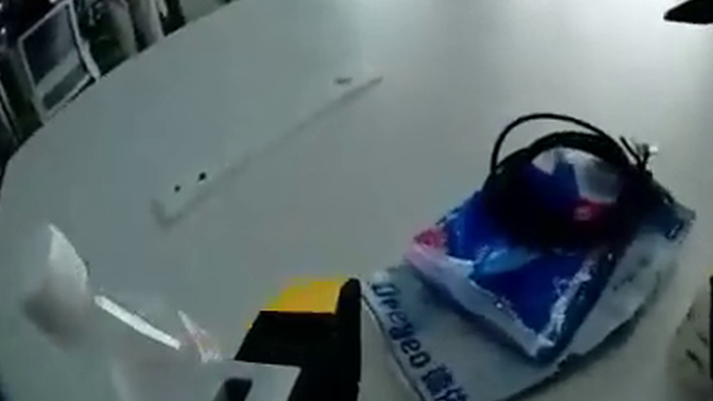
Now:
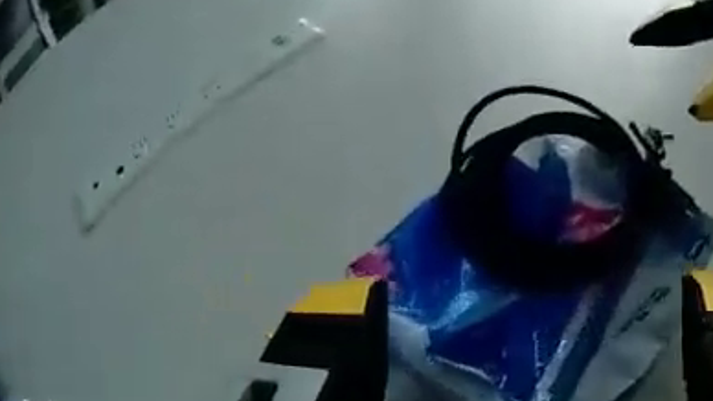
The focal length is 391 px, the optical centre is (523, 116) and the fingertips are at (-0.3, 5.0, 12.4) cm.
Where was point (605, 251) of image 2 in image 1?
[603, 226]
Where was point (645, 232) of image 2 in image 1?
[634, 217]
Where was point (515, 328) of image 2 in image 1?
[536, 277]
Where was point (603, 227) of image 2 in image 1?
[603, 212]
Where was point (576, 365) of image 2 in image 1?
[580, 307]
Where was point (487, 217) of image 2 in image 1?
[517, 204]
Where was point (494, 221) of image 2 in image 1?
[522, 204]
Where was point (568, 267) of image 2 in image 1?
[578, 236]
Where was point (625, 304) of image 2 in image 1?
[621, 267]
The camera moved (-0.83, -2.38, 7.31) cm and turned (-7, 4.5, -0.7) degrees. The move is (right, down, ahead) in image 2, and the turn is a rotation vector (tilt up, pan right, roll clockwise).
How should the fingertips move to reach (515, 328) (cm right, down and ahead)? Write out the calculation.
Same point in image 1: (536, 277)
Lens distortion: too large to triangulate
Depth ≈ 14.9 cm
Right of the camera ≈ -0.3 cm
Down from the camera ≈ 9.0 cm
From the fingertips = (right, down, depth) - fingertips = (-0.3, 9.0, 14.9) - (-0.3, 5.0, 12.4) = (0.0, 4.0, 2.5) cm
If I closed now, would that point be between the fingertips? no
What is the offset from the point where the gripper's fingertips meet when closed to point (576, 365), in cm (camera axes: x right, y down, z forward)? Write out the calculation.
Same point in image 1: (580, 307)
Lens distortion: too large to triangulate
Depth ≈ 14.5 cm
Right of the camera ≈ 2.3 cm
Down from the camera ≈ 10.8 cm
From the fingertips = (right, down, depth) - fingertips = (2.3, 10.8, 14.5) - (-0.3, 5.0, 12.4) = (2.6, 5.8, 2.1) cm
If I closed now, would that point be between the fingertips? no
